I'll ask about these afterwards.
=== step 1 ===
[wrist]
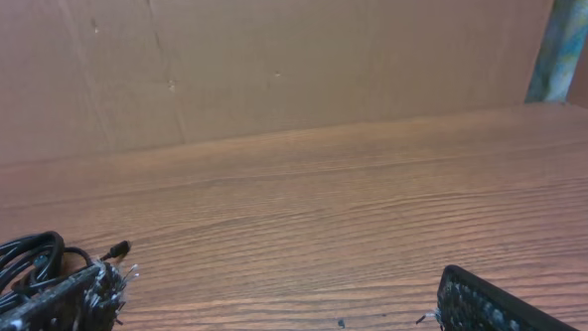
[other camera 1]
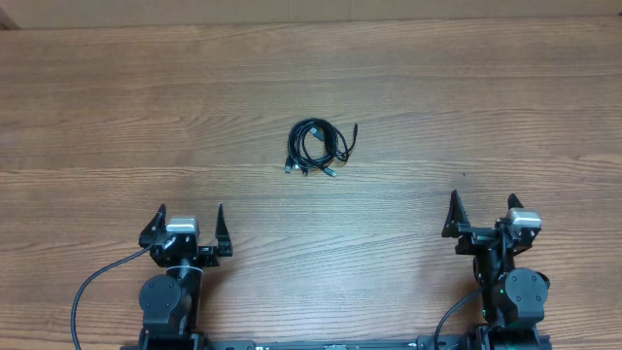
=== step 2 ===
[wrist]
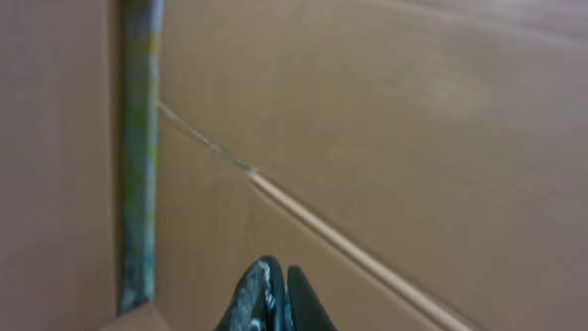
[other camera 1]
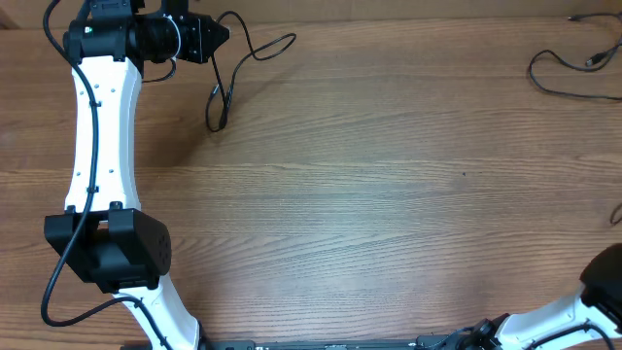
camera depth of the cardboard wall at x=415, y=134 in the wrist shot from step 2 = 9 in
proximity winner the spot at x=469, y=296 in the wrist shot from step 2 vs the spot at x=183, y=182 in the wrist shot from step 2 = The spot at x=469, y=296 in the wrist shot from step 2
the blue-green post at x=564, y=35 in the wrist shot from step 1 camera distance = 23 in
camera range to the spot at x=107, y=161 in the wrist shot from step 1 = 23 in
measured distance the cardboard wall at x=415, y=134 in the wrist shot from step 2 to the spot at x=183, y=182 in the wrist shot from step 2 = 13 in
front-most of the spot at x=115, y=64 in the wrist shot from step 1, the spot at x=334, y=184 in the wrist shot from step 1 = The spot at x=334, y=184 in the wrist shot from step 1
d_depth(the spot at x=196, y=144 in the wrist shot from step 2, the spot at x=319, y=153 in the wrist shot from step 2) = 5 in
